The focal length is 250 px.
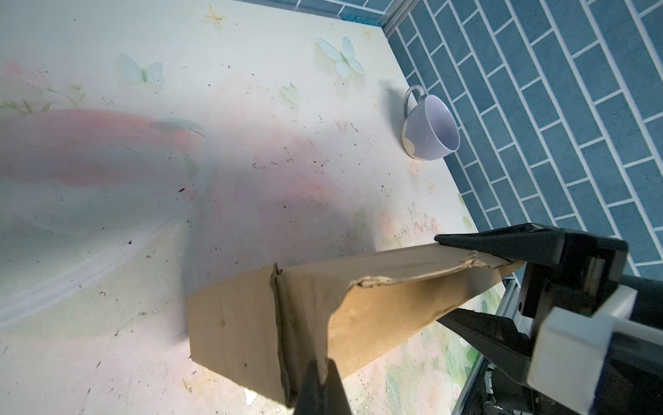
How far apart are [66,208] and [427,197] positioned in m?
0.564

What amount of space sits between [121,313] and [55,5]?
29.8 cm

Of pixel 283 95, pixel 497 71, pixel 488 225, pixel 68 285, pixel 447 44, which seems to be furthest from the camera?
pixel 488 225

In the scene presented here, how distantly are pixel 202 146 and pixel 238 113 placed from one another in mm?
74

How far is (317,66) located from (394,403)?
532 mm

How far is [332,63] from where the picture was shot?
1.654ft

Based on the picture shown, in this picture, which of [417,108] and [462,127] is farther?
[462,127]

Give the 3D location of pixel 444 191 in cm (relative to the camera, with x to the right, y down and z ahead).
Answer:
(26.9, -3.1, 61.5)

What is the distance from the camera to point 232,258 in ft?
0.890

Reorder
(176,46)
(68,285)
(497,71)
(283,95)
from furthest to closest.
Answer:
(497,71), (283,95), (176,46), (68,285)

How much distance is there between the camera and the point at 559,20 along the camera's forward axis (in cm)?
52.3

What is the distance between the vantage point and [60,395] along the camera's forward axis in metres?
0.165

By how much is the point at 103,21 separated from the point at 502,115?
733mm

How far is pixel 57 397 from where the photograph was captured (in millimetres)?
164

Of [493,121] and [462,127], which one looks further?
[462,127]

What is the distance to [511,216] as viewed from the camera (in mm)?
658

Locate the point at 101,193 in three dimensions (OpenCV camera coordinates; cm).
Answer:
(-21.5, -1.2, 22.1)

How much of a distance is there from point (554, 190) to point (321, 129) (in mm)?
551

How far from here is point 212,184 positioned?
11.23 inches

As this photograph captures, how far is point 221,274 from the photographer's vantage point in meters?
0.259

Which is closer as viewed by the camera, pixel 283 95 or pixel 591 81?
pixel 283 95

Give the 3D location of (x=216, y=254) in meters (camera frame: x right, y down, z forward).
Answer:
(-0.128, 0.049, 0.263)

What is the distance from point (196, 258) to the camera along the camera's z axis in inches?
9.83
